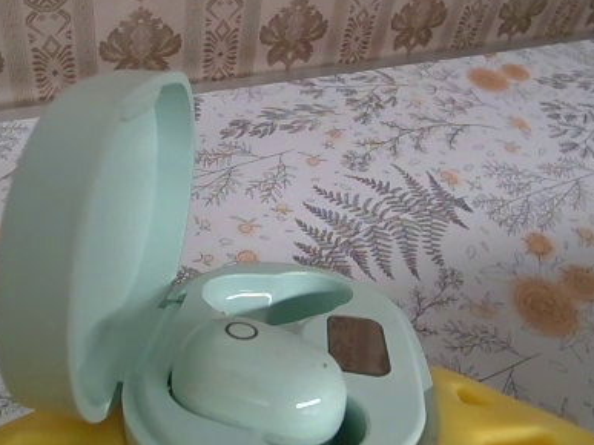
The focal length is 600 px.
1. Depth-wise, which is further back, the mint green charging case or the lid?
the mint green charging case
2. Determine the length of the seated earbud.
20 mm
